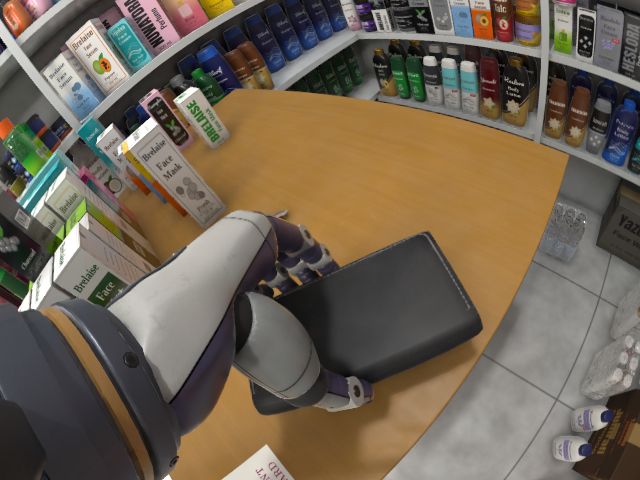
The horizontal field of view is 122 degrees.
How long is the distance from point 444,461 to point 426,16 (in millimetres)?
1345

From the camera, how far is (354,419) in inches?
8.04

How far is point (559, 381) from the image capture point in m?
0.655

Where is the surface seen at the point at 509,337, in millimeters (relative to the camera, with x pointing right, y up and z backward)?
(617, -317, -809)

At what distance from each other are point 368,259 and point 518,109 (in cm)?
90.6

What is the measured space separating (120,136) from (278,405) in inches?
21.66

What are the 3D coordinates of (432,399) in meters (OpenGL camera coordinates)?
(0.084, -0.119, -0.193)

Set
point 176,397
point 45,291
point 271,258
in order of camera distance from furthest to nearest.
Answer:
point 45,291 → point 271,258 → point 176,397

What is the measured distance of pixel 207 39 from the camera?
0.759m

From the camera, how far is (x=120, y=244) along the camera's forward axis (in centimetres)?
29.4

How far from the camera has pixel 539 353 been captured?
28.94 inches

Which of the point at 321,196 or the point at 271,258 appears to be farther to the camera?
the point at 321,196

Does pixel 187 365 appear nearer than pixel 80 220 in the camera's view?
Yes

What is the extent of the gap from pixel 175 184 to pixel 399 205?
27.1 cm

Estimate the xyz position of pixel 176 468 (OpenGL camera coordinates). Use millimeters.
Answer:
(-144, -230, -217)

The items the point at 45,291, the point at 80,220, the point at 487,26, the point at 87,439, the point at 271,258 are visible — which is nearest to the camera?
the point at 87,439

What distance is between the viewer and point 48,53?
0.450 m

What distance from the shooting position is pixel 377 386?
0.702ft

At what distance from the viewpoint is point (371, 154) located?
37.0 cm

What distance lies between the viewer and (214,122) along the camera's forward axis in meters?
0.515

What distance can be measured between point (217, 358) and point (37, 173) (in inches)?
23.00

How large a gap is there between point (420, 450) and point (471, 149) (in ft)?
2.802
